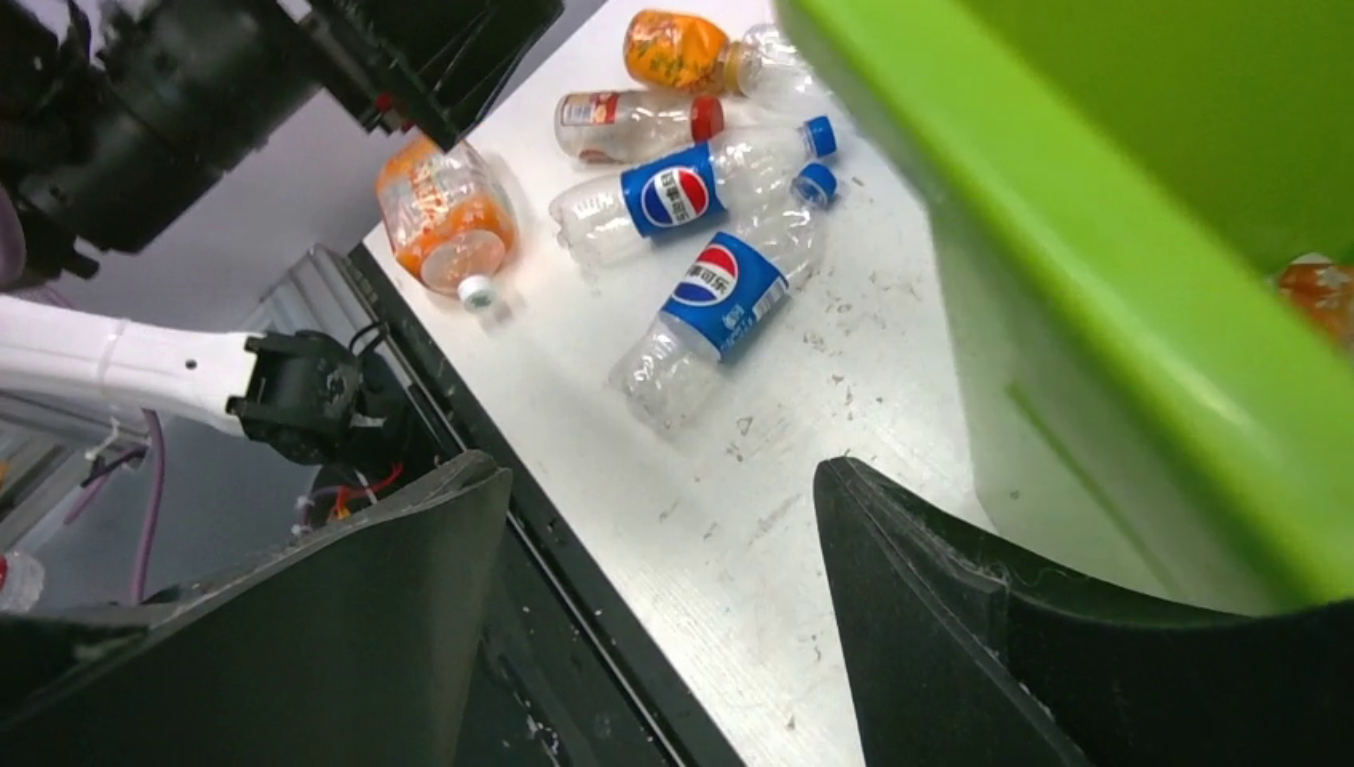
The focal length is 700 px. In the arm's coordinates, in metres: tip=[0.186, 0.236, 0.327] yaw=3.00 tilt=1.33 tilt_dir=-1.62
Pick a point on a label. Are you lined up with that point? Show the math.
Label: pixel (730, 288)
Spot straight below the gripper: (863, 622)
Error right in the picture: about -0.059 m
Error up in the picture: about 0.224 m
Picture right, in the arm's axes = (cos(yaw), sin(yaw)) = (cos(3.00), sin(3.00)) = (-0.990, 0.141)
Picture up, in the arm's axes = (-sin(yaw), cos(yaw)) = (-0.141, -0.990)
Move = error right * picture right + error up * picture up = -0.059 * (-0.990, 0.141) + 0.224 * (-0.141, -0.990) = (0.027, -0.230) m
Target = tip + move = (0.186, 0.236) + (0.027, -0.230) = (0.213, 0.006) m
Distance to move = sqrt(0.027^2 + (-0.230)^2) = 0.232 m
Lined up (within 0.02 m)? 0.232 >= 0.02, so no
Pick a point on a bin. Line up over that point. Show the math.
Bin: pixel (1196, 424)
Spot straight below the gripper: (863, 622)
Error right in the picture: about 0.082 m
Error up in the picture: about -0.022 m, ignoring height (the point only appears above the landing spot because of the viewpoint)
Picture right, in the arm's axes = (cos(yaw), sin(yaw)) = (cos(3.00), sin(3.00)) = (-0.990, 0.141)
Picture up, in the arm's axes = (-sin(yaw), cos(yaw)) = (-0.141, -0.990)
Move = error right * picture right + error up * picture up = 0.082 * (-0.990, 0.141) + (-0.022) * (-0.141, -0.990) = (-0.078, 0.033) m
Target = tip + move = (0.186, 0.236) + (-0.078, 0.033) = (0.108, 0.269) m
Distance to move = sqrt((-0.078)^2 + 0.033^2) = 0.085 m
Lined up already (within 0.02 m)? 0.085 >= 0.02, so no
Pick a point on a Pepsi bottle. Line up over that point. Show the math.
Pepsi bottle: pixel (759, 256)
Spot straight below the gripper: (863, 622)
Error right in the picture: about -0.039 m
Error up in the picture: about 0.250 m
Picture right, in the arm's axes = (cos(yaw), sin(yaw)) = (cos(3.00), sin(3.00)) = (-0.990, 0.141)
Picture up, in the arm's axes = (-sin(yaw), cos(yaw)) = (-0.141, -0.990)
Move = error right * picture right + error up * picture up = -0.039 * (-0.990, 0.141) + 0.250 * (-0.141, -0.990) = (0.003, -0.253) m
Target = tip + move = (0.186, 0.236) + (0.003, -0.253) = (0.189, -0.017) m
Distance to move = sqrt(0.003^2 + (-0.253)^2) = 0.253 m
Lined up already (within 0.02 m)? 0.253 >= 0.02, so no
